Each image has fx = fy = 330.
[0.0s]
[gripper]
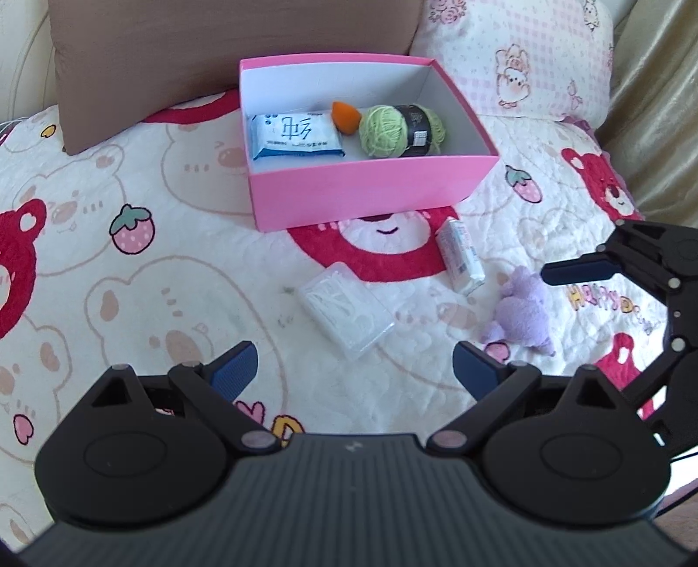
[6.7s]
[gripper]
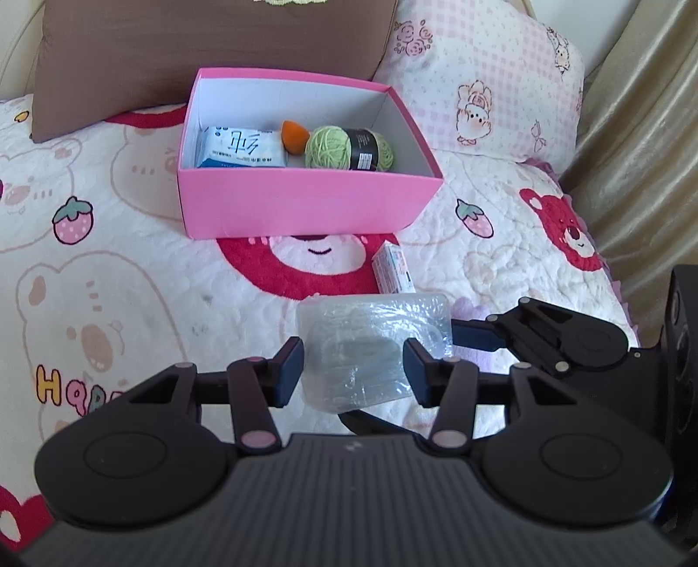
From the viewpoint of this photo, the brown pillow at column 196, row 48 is 359 millimeters away.
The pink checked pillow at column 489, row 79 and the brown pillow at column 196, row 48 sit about 540 millimeters from each other.
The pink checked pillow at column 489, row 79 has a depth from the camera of 535 millimeters.
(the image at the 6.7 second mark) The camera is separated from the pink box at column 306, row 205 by 335 millimeters.
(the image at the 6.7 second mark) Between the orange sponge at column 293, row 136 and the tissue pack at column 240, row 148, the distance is 78 millimeters.
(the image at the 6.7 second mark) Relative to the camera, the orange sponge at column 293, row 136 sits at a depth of 429 millimeters.
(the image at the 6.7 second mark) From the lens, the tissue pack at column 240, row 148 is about 398 millimeters away.
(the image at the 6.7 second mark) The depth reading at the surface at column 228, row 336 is 292 millimeters.
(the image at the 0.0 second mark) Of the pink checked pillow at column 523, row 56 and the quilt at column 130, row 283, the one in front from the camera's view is the quilt.
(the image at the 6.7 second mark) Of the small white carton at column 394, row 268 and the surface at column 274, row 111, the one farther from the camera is the surface at column 274, row 111.
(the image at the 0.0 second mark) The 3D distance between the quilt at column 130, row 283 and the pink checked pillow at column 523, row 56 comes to 753 millimeters.
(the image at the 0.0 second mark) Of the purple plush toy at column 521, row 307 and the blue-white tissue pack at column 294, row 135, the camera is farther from the blue-white tissue pack.
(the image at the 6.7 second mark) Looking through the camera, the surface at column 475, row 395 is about 78 millimeters away.
